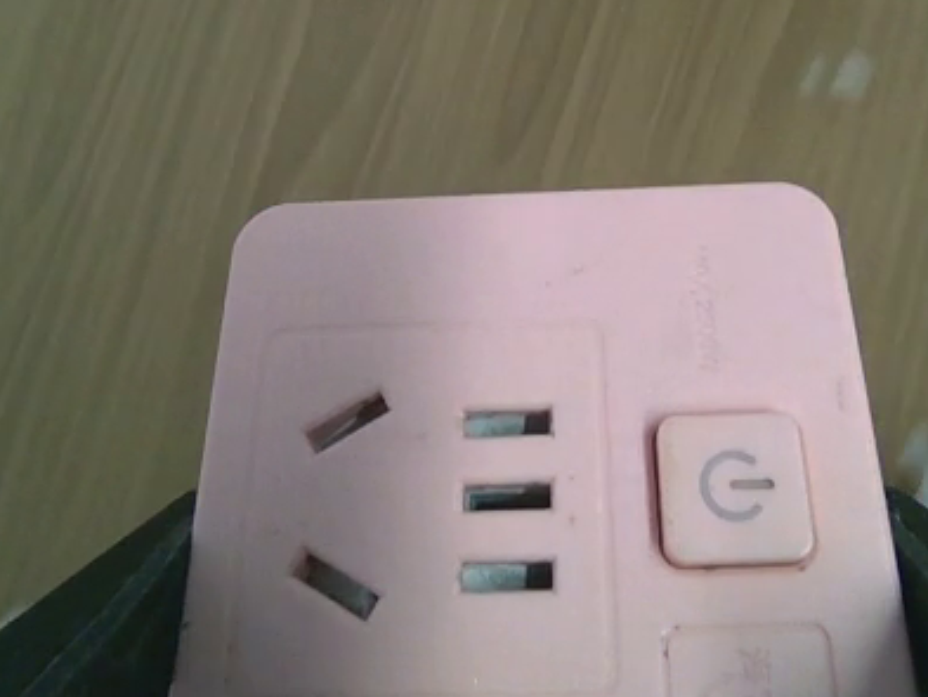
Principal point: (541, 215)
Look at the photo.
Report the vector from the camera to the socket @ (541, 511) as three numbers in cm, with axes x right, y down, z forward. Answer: [0.0, 2.4, 7.7]
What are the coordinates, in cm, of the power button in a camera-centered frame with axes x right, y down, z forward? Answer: [1.6, 2.2, 7.6]
